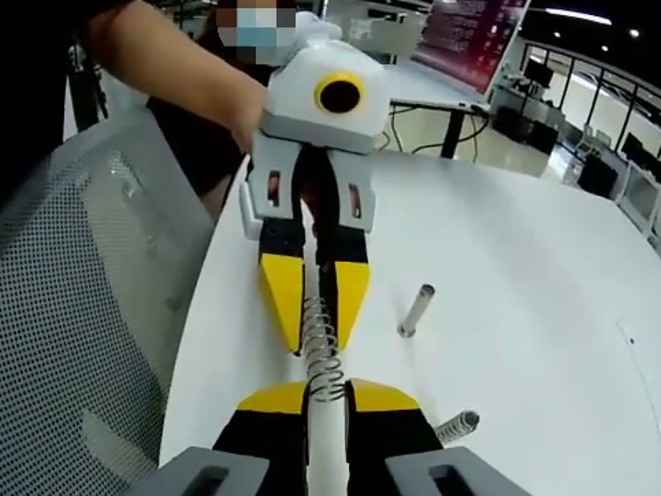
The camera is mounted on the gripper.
distance from the surface at (429, 261) to the surface at (470, 344): 4.5 inches
lens-to-surface at (277, 255) distance: 5.9 inches
estimated depth of the surface at (470, 344): 9.5 inches
relative depth the surface at (163, 192) wrt the surface at (132, 395): 3.7 inches
the surface at (132, 395) → the surface at (424, 263) length: 12.6 inches
the surface at (281, 262) camera depth: 5.9 inches
line length the surface at (281, 262) to the surface at (163, 192): 7.7 inches
